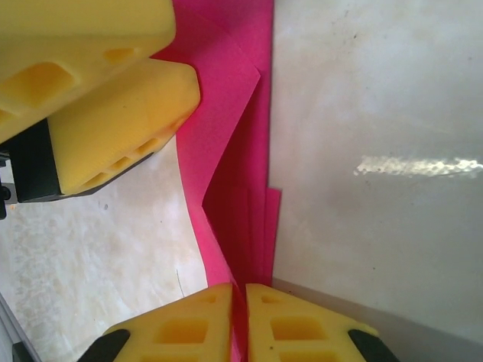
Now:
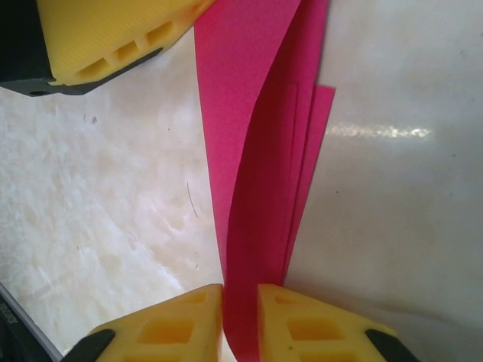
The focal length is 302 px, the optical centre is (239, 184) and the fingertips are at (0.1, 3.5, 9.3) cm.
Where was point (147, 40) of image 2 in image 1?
[138, 151]
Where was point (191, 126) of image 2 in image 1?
[177, 221]
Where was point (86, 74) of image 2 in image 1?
[90, 183]
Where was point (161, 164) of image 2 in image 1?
[156, 251]
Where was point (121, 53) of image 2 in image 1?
[117, 164]
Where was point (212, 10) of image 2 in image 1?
[186, 123]
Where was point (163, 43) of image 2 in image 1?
[153, 149]
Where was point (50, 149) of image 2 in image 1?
[73, 227]
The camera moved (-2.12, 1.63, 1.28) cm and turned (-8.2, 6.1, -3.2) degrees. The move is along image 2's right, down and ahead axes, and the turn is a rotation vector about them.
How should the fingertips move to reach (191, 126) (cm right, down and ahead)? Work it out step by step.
Same point in image 1: (177, 221)
Lens distortion: small
Corrected for the turn = (177, 221) rotated by (8.2, -6.1, 3.2) degrees = (142, 174)
Parallax in x = 142 - 191 = -49 px
Pixels from centre = 142 - 239 = -97 px
Depth = (focal length * move right - pixels from centre * move ahead) / parallax = (302 * (-2.12) - (-97) * 1.28) / (-49) = (-640.24 - (-124.16)) / (-49) = -516.08 / (-49) = 10.5 cm
Right of the camera = (x - centre x) * depth / focal length = (191 - 239) * 10.5 / 302 = -1.7 cm
Down from the camera = (y - centre y) * depth / focal length = (126 - 184) * 10.5 / 302 = -2.0 cm
From the fingertips = (right, down, depth) - fingertips = (-1.7, -2.0, 10.5) - (0.1, 3.5, 9.3) = (-1.8, -5.5, 1.2) cm
Between the fingers? no
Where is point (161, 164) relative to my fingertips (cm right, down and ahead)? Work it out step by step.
Same point in image 1: (156, 251)
Lens distortion: small
Corrected for the turn = (156, 251) rotated by (8.2, -6.1, 3.2) degrees = (120, 203)
Parallax in x = 120 - 161 = -41 px
Pixels from centre = 120 - 239 = -119 px
Depth = (focal length * move right - pixels from centre * move ahead) / parallax = (302 * (-2.12) - (-119) * 1.28) / (-41) = (-640.24 - (-152.32)) / (-41) = -487.92 / (-41) = 11.9 cm
Right of the camera = (x - centre x) * depth / focal length = (161 - 239) * 11.9 / 302 = -3.1 cm
Down from the camera = (y - centre y) * depth / focal length = (164 - 184) * 11.9 / 302 = -0.8 cm
From the fingertips = (right, down, depth) - fingertips = (-3.1, -0.8, 11.9) - (0.1, 3.5, 9.3) = (-3.2, -4.3, 2.6) cm
Between the fingers? no
